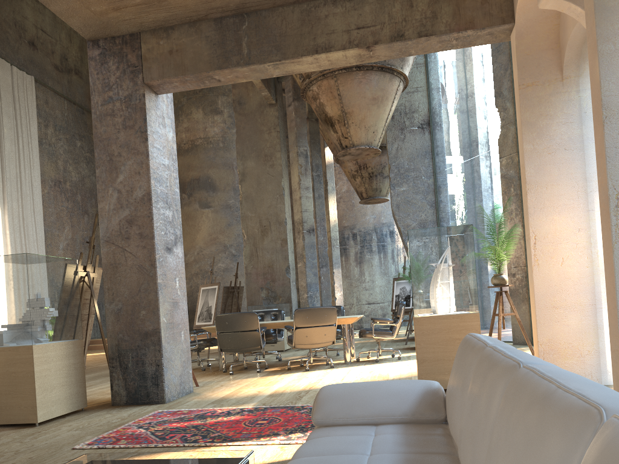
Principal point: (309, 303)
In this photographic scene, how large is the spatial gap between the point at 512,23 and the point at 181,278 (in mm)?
4186

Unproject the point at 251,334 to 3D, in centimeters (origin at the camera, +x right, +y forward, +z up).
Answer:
(-83, 753, -43)

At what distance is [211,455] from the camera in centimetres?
240

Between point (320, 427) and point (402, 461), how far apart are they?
0.65 m

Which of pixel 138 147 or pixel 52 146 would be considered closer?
pixel 138 147

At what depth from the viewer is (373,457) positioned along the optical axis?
1757mm

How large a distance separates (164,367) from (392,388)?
366cm

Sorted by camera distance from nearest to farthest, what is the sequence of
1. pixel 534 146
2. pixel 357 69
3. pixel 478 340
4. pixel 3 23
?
pixel 478 340, pixel 534 146, pixel 357 69, pixel 3 23

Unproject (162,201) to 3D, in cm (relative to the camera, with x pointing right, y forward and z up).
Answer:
(-158, 573, 110)

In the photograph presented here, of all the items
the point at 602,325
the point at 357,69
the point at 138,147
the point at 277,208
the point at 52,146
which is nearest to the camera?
the point at 138,147

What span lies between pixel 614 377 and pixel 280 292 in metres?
9.65

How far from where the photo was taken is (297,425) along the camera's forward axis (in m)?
3.95

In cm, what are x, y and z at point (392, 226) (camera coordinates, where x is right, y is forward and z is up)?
(289, 1859, 269)

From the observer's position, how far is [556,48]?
481 centimetres

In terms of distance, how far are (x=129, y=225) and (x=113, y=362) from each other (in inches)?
57.1

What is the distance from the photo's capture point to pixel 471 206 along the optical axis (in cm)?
4333

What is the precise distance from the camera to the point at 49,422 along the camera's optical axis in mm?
4859

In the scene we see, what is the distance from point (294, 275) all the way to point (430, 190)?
12.2ft

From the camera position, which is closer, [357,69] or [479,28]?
[479,28]

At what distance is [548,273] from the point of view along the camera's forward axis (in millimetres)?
4835

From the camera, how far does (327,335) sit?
748 centimetres

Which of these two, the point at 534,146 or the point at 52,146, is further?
the point at 52,146

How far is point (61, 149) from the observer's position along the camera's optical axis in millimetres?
17983
